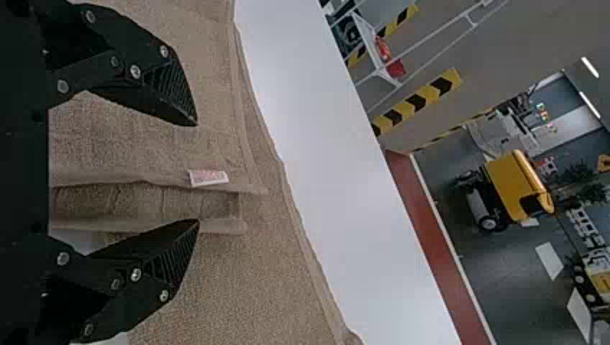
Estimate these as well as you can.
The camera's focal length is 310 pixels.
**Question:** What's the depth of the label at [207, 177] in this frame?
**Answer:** 0.26 m

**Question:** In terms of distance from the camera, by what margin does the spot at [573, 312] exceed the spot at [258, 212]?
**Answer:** 4.94 m

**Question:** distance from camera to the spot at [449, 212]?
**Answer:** 3.24 m

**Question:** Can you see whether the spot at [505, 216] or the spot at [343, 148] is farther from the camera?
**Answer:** the spot at [505, 216]

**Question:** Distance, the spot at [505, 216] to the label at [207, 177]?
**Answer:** 4.13 m

